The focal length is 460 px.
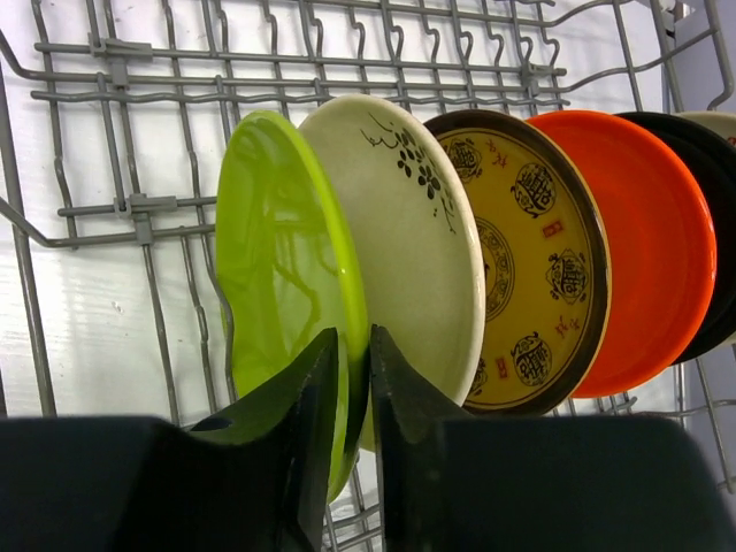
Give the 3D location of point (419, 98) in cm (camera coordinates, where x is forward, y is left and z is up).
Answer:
(30.7, -3.3, 12.2)

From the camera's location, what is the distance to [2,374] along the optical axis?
0.658 ft

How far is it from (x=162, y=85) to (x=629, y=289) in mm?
263

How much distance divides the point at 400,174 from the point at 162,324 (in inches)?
5.67

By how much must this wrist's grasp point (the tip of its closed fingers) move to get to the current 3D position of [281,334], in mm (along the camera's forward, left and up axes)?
(55, 35, -5)

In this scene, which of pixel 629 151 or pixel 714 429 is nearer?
pixel 629 151

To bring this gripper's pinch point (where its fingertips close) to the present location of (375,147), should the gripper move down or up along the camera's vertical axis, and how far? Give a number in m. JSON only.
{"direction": "up", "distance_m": 0.072}

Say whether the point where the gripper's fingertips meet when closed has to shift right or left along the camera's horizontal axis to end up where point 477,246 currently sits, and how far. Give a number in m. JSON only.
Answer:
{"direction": "right", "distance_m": 0.038}

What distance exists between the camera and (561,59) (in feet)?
1.226

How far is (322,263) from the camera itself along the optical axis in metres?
0.175

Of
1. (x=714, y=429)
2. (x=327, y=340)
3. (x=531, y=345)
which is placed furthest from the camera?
(x=714, y=429)

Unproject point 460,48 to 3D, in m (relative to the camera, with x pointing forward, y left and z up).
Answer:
(0.325, -0.065, 0.166)

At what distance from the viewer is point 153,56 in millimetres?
243

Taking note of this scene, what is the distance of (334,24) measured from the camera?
0.291 meters

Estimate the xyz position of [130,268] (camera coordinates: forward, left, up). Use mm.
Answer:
(227, 120, 5)

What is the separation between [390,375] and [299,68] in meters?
0.237

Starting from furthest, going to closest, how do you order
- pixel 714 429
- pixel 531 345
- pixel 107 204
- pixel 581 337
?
pixel 714 429, pixel 107 204, pixel 531 345, pixel 581 337

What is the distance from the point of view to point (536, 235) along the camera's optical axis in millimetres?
198

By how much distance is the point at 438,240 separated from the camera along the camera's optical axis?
0.156m

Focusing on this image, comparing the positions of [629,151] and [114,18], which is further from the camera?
[114,18]

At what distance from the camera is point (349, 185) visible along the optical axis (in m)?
0.197

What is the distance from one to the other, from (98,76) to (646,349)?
0.298 meters

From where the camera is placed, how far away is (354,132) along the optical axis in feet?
0.611

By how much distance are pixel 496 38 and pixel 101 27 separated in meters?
0.263

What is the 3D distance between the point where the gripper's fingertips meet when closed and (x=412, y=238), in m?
0.045

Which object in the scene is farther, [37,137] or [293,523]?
[37,137]

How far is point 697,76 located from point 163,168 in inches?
20.40
